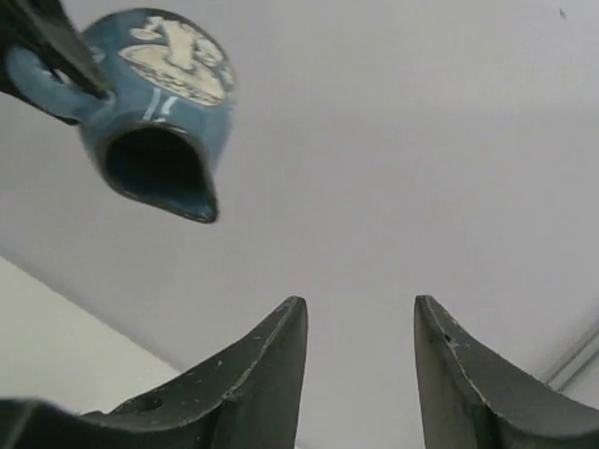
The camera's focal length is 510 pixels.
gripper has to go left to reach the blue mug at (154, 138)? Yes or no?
Yes
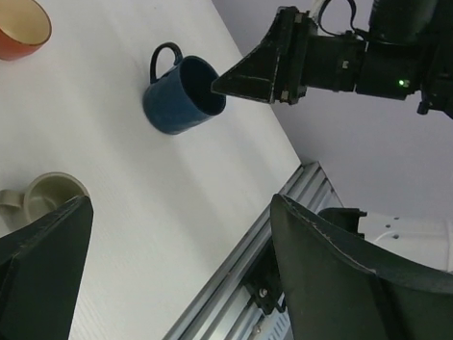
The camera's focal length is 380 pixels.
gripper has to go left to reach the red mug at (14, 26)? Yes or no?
Yes
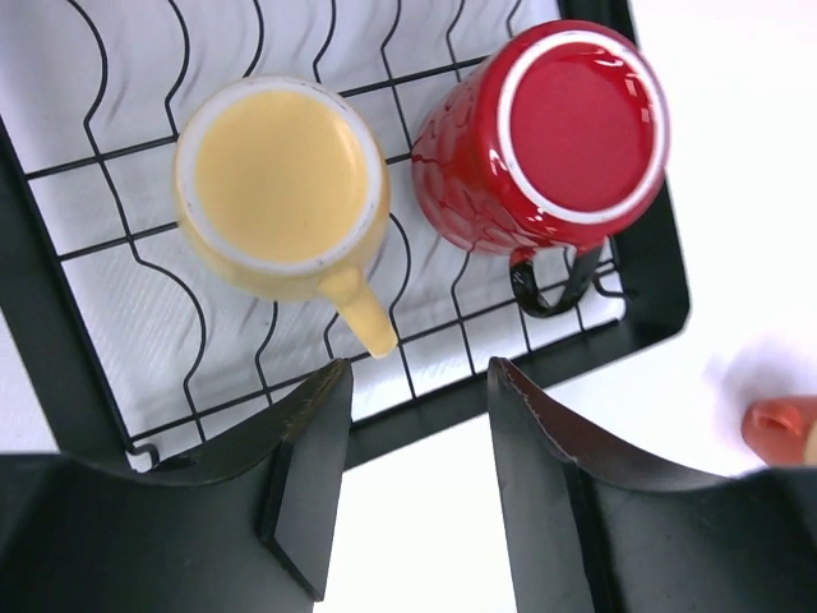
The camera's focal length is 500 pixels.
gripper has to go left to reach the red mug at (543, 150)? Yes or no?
No
